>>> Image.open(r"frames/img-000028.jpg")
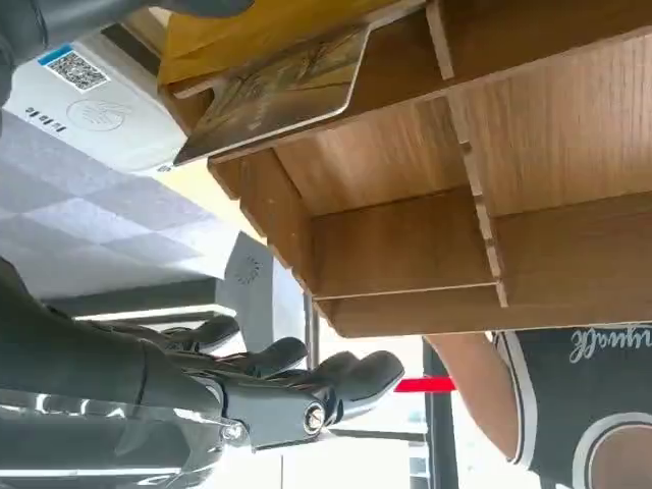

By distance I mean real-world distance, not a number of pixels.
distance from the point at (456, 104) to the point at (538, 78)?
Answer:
5.7 cm
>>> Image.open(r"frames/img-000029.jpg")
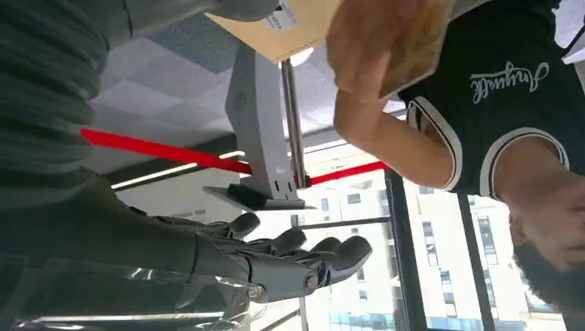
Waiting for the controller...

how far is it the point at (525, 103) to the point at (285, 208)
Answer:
86.8 cm
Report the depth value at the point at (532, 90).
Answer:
65.4 cm
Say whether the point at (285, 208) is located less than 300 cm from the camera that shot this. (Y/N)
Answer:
Y
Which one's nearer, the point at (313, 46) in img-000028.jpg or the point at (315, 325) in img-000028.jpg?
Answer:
the point at (313, 46) in img-000028.jpg
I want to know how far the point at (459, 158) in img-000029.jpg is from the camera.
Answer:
65.6 cm
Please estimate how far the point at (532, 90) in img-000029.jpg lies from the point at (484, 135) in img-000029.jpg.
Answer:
14.7 cm
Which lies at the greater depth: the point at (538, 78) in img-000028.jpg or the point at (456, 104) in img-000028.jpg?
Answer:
the point at (538, 78) in img-000028.jpg
